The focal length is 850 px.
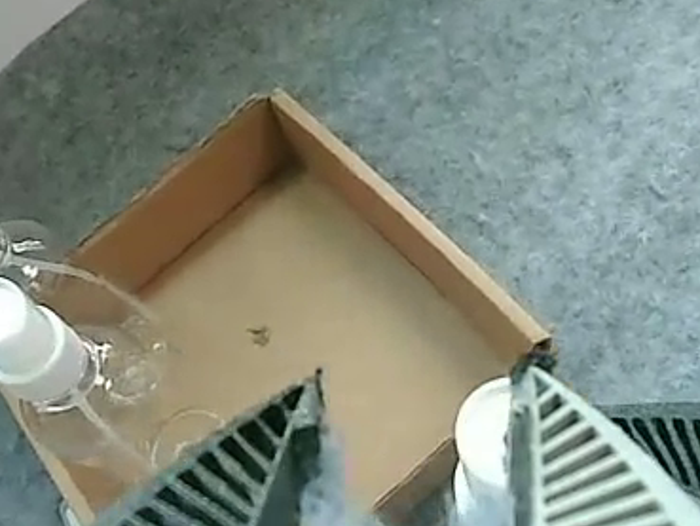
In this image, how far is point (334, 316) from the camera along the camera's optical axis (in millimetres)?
338

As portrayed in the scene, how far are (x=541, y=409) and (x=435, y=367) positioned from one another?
20.6 centimetres

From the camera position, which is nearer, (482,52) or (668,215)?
(668,215)

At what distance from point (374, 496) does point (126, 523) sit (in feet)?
0.702

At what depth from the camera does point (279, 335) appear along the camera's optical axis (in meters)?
0.340

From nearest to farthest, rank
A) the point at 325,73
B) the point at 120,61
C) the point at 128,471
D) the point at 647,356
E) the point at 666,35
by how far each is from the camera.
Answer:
1. the point at 647,356
2. the point at 128,471
3. the point at 666,35
4. the point at 325,73
5. the point at 120,61

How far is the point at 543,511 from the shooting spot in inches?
3.75

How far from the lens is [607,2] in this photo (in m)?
0.369

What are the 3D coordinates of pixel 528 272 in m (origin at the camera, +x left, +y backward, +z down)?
(-0.068, -0.326, 0.004)

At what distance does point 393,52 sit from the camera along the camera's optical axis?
1.271 feet

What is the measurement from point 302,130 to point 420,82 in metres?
0.071

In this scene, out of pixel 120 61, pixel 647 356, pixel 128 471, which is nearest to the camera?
pixel 647 356

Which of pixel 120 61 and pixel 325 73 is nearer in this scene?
pixel 325 73

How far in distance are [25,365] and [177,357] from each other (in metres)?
0.138

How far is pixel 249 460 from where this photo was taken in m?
0.114

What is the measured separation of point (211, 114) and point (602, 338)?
0.670 ft

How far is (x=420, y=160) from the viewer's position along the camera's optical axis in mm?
359

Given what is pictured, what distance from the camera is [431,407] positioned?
1.020 feet

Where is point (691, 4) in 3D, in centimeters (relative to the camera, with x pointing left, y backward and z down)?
(-14.1, -35.8, -10.7)

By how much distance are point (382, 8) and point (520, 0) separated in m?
0.063

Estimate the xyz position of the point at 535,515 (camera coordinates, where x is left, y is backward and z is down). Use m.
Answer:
(-0.021, -0.095, 0.028)

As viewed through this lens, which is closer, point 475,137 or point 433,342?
point 433,342

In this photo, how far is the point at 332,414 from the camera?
1.051 ft
